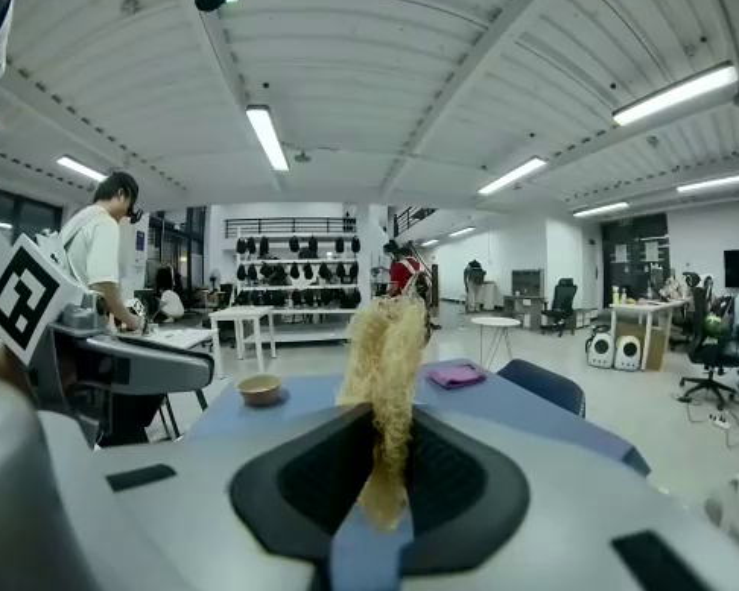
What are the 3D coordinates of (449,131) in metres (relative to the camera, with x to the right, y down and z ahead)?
(0.908, -1.923, 2.245)

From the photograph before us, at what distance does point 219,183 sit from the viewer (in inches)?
135.15

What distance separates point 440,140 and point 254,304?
342.8 cm

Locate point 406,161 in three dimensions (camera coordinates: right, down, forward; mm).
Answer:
(479, -1786, 2779)

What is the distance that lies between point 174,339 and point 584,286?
6527 mm

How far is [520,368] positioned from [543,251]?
14.182ft

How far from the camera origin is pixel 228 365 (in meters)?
2.742

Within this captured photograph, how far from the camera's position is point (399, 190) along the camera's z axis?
13.244 feet

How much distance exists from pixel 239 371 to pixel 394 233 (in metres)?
4.865

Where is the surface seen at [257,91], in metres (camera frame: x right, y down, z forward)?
(-1.052, -1.843, 1.576)

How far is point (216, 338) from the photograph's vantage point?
2.302 m

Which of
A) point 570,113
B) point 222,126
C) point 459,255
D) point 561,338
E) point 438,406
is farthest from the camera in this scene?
point 459,255

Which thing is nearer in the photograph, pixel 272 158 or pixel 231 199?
pixel 272 158

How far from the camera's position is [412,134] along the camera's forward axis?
2388 mm

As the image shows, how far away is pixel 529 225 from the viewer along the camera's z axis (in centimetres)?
388.9

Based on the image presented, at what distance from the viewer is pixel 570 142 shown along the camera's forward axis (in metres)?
1.923

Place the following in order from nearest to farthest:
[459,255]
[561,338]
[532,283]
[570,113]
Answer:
[570,113] → [561,338] → [532,283] → [459,255]

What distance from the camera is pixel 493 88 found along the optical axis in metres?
1.465

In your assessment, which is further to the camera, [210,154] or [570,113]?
[210,154]

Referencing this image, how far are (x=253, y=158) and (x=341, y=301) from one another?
248.6cm

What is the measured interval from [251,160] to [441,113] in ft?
8.553

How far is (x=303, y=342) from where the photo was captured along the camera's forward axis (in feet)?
12.438

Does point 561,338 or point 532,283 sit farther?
point 532,283
